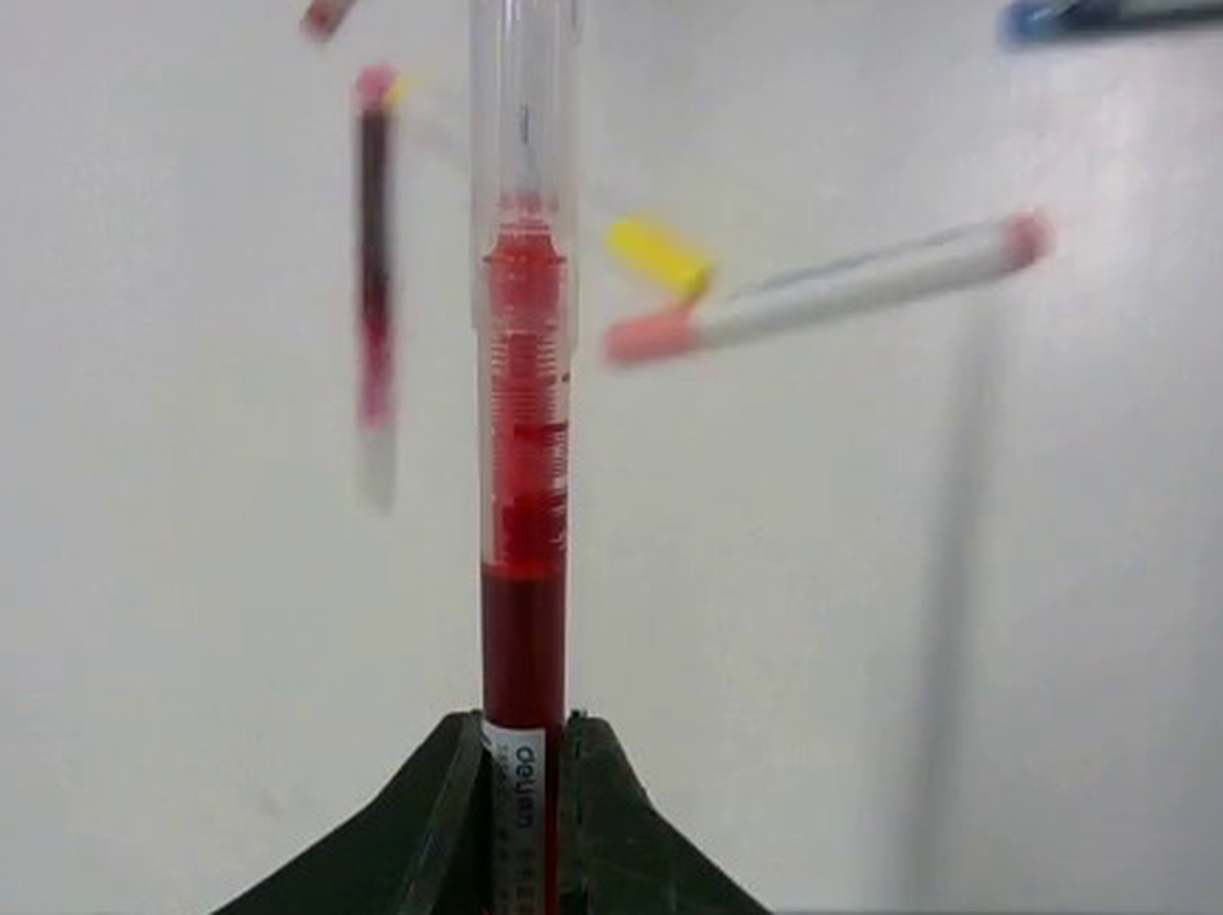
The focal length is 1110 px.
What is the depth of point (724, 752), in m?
0.34
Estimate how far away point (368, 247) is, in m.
0.37
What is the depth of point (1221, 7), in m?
0.25
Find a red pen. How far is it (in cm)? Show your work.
Position in the image: (374, 86)
Endpoints: (375, 66), (375, 504)
Size in the image = 504 - 66 = 438 px
True size ≈ 14.4 cm
Depth = focal length · true size / size in the image = 1110 · 14.4 / 438 = 36.5 cm
